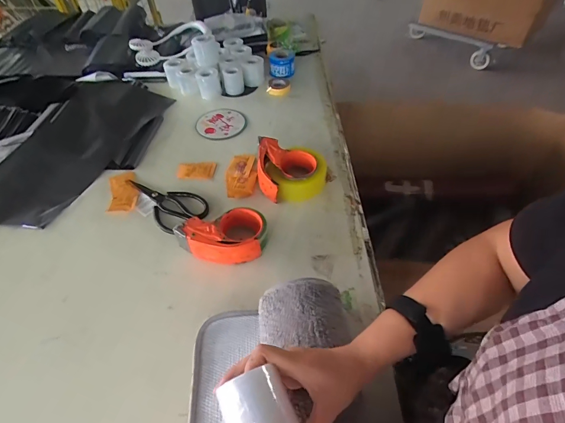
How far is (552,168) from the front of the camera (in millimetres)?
1335

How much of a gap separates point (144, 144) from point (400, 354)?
0.766 metres

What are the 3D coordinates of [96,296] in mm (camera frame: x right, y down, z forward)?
(-321, 147, 576)

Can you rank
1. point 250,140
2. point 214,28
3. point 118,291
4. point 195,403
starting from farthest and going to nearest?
point 214,28, point 250,140, point 118,291, point 195,403

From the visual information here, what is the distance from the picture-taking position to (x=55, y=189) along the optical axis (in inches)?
29.22

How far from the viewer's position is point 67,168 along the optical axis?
2.574ft

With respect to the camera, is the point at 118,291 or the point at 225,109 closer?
the point at 118,291

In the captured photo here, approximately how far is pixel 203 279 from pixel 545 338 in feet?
1.622

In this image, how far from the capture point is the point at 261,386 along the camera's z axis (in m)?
0.315

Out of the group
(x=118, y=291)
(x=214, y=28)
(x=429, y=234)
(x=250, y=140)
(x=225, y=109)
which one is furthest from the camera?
(x=429, y=234)

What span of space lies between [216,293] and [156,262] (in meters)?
0.130

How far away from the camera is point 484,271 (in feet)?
1.209

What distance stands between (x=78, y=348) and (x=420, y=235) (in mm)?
1238

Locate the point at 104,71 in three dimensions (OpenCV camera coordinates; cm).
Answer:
(-56.5, -44.6, 105.9)

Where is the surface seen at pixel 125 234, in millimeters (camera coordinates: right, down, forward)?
(-306, 44, 649)

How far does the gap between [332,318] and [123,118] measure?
79.2 cm

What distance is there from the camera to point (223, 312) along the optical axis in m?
0.561

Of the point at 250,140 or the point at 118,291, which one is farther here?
the point at 250,140

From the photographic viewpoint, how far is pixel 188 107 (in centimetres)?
92.5

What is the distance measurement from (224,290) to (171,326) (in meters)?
0.103

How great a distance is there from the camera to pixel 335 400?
32.7cm

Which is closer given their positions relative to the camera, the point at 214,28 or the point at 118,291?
the point at 118,291

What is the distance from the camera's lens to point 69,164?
2.603ft
